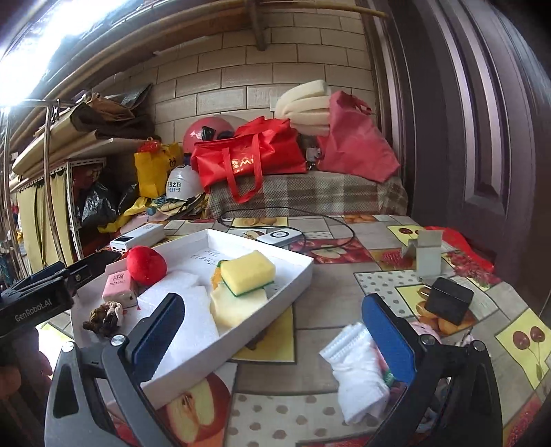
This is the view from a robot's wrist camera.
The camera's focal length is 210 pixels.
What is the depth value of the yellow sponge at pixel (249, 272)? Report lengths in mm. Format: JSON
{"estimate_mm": 236}
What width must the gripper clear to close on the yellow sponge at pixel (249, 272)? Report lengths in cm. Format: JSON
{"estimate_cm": 6.0}
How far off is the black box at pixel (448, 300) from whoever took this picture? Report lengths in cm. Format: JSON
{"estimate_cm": 18.7}
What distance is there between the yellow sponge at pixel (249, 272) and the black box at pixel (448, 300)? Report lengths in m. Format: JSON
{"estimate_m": 0.253}
